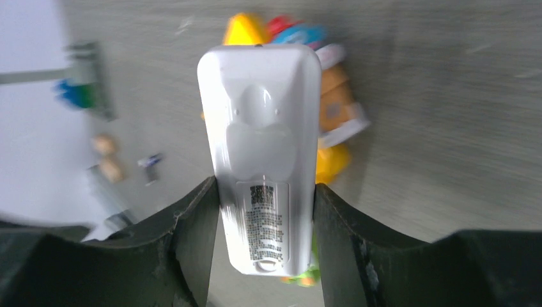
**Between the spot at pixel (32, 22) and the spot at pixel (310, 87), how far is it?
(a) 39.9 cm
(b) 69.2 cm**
b

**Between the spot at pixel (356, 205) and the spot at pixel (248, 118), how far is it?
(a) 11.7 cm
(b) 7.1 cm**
a

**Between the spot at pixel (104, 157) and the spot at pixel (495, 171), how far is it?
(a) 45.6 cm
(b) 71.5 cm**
b

